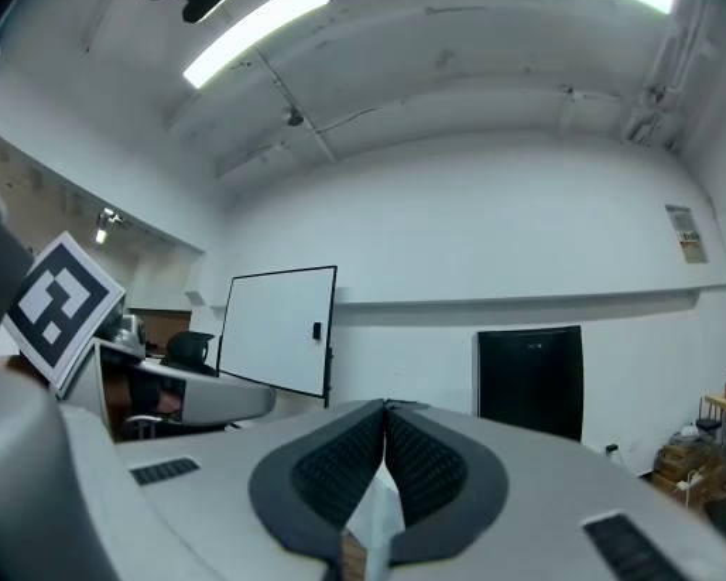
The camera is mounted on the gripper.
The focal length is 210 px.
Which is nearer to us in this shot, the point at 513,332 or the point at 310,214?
point at 513,332
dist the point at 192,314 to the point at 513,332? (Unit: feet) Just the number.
10.9
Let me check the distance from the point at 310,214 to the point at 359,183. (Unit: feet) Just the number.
1.8
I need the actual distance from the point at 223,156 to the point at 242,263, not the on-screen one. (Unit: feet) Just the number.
5.0
